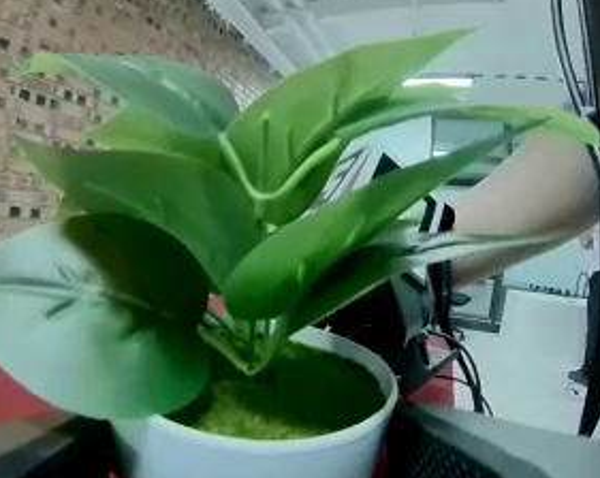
the spot at (7, 154)/the spot at (255, 84) farther from lens ... the spot at (255, 84)
estimated depth of the spot at (122, 39) ... 5.1 feet
distance from camera to the spot at (120, 3) ... 4.9 feet
the spot at (129, 13) depth (from camera) ... 5.2 feet
more distant of the spot at (77, 11) / the spot at (323, 3) ... the spot at (323, 3)
the spot at (323, 3) → the spot at (120, 3) length ... 6.7 feet
the spot at (122, 39) / the spot at (7, 154) distance ... 3.2 feet
